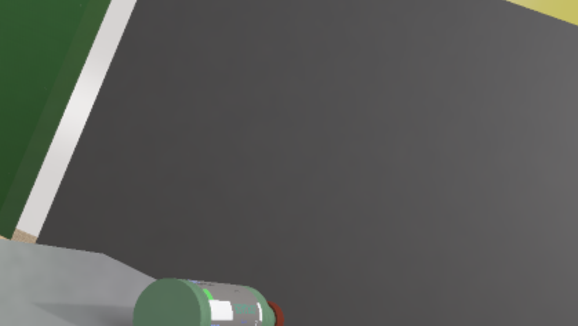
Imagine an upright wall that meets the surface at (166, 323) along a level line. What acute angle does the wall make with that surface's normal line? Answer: 90°.
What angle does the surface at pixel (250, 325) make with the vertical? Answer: 13°.
